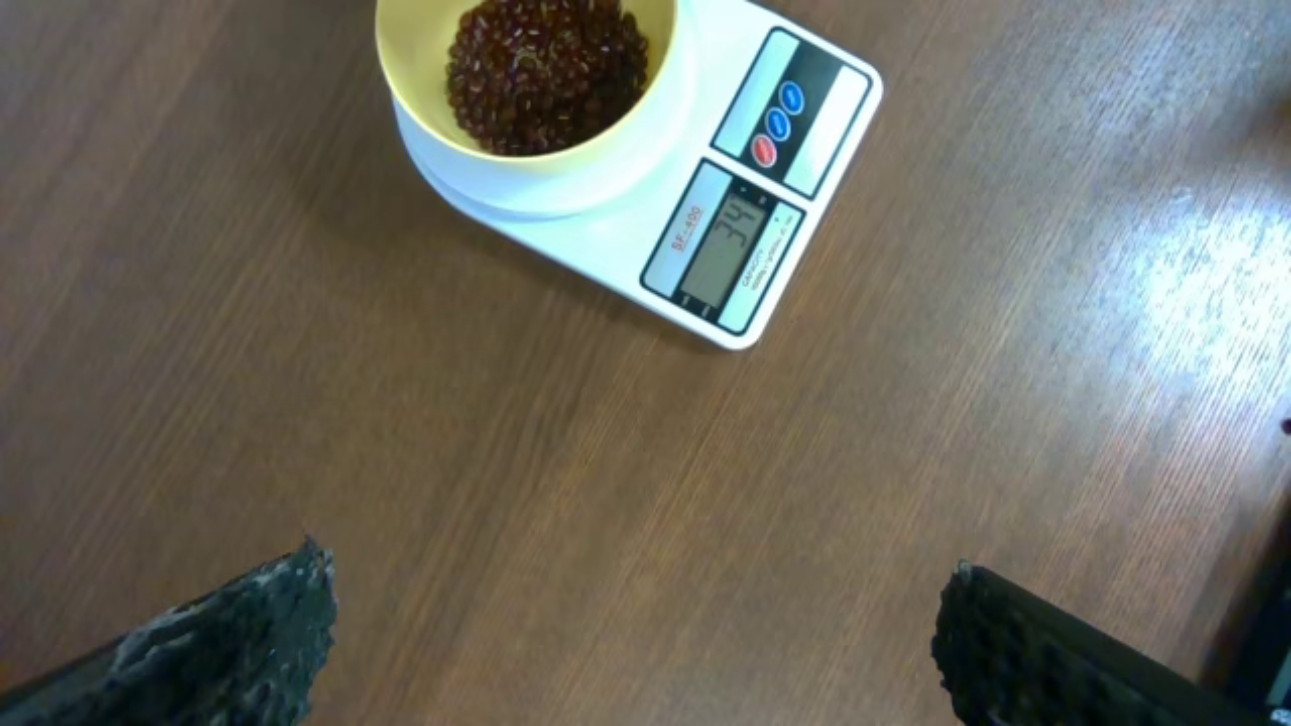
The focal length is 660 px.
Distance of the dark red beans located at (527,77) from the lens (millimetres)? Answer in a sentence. The range from the camera to the dark red beans located at (527,77) is 292 mm.
